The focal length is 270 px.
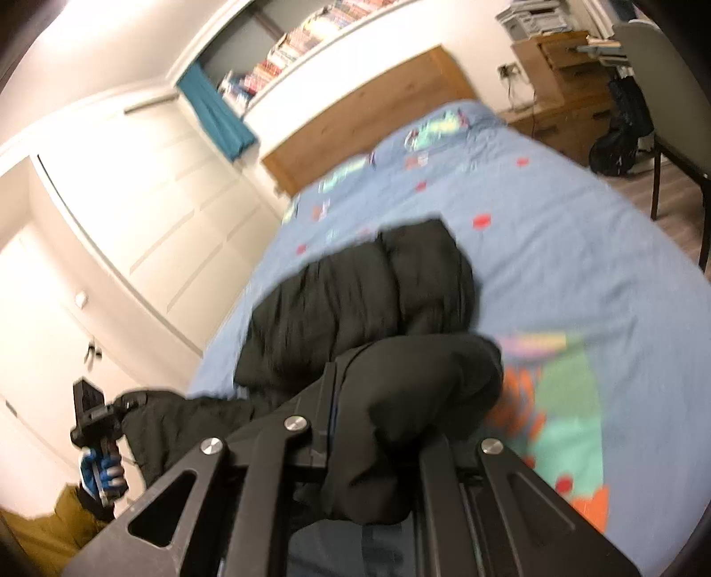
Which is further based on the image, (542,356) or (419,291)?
(419,291)

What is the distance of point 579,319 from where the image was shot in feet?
0.824

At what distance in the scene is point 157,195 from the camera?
4.147 ft

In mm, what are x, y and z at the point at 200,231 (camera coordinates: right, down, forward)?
(-970, -422, 1522)

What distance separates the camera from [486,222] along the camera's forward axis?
51.4 centimetres

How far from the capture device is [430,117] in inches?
48.22

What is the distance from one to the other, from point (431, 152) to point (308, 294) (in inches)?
41.12

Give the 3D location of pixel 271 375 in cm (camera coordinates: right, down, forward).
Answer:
(-13.9, 13.5, 44.7)

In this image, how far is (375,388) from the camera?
0.084 meters

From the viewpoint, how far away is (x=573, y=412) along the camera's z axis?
0.195 metres

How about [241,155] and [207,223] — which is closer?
[207,223]

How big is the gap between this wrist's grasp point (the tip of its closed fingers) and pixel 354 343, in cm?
21.4

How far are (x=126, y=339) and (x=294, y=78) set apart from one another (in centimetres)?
196.0

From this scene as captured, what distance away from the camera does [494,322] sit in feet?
1.129

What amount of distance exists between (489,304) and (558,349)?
137 mm

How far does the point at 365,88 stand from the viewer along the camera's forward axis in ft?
4.477

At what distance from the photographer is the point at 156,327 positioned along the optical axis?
1124 mm

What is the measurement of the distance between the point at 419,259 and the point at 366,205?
700 millimetres

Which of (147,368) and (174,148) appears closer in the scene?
(147,368)

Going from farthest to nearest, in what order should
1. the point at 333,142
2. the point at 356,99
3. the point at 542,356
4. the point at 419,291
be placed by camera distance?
the point at 333,142, the point at 356,99, the point at 419,291, the point at 542,356

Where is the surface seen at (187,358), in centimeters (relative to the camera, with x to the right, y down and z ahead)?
(-83.7, 31.1, 118.6)

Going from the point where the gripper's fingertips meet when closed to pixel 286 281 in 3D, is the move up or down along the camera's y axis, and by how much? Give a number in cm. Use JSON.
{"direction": "up", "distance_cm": 6.7}

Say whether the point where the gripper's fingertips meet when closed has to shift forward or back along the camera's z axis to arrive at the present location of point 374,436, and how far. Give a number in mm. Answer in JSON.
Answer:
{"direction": "back", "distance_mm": 58}

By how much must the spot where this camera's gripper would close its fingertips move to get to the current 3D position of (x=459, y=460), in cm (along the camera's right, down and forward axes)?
(3.2, 1.4, -6.0)

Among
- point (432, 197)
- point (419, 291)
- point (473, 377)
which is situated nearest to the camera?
point (473, 377)

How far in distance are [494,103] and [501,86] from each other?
0.146 meters

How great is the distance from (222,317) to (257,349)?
1.103m
